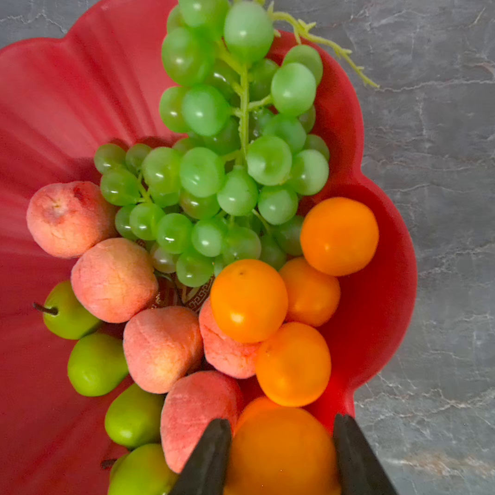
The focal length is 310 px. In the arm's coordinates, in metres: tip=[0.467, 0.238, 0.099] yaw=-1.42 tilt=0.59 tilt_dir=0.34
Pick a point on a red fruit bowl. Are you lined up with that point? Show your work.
Red fruit bowl: at (15, 445)
Where the gripper would land: (282, 433)
Gap right in the picture ≈ -0.143 m
Gap up in the picture ≈ -0.034 m
Picture right, in the arm's axes = (cos(yaw), sin(yaw)) = (cos(-1.42), sin(-1.42)) = (0.150, -0.989)
Picture up, in the arm's axes = (-sin(yaw), cos(yaw)) = (0.989, 0.150)
Move = gap right * picture right + gap up * picture up = -0.143 * (0.150, -0.989) + (-0.034) * (0.989, 0.150) = (-0.055, 0.136) m
Goal = tip + move = (0.467, 0.238) + (-0.055, 0.136) = (0.412, 0.374) m
Length of the move = sqrt((-0.055)^2 + 0.136^2) = 0.147 m
Lined up (within 0.02 m)? 0.147 >= 0.02, so no
